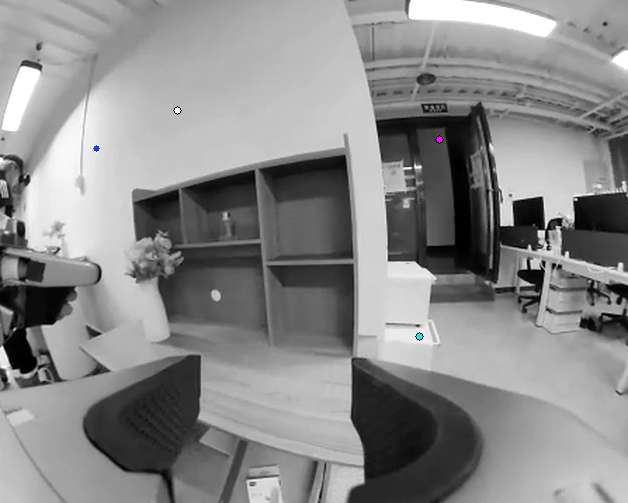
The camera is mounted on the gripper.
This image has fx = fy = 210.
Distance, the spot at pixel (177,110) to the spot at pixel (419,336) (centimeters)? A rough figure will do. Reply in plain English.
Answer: Just about 155 centimeters.
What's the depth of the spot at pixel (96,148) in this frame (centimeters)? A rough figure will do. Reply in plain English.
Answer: It's about 90 centimeters away.
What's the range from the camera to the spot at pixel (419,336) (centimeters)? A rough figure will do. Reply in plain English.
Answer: About 97 centimeters.
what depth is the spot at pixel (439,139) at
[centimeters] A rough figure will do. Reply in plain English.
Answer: Approximately 289 centimeters.
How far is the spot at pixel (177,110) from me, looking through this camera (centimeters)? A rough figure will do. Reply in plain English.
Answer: It's roughly 73 centimeters from the lens.
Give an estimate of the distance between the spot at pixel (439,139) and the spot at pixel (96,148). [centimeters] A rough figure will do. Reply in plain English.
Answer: Roughly 402 centimeters in a straight line.
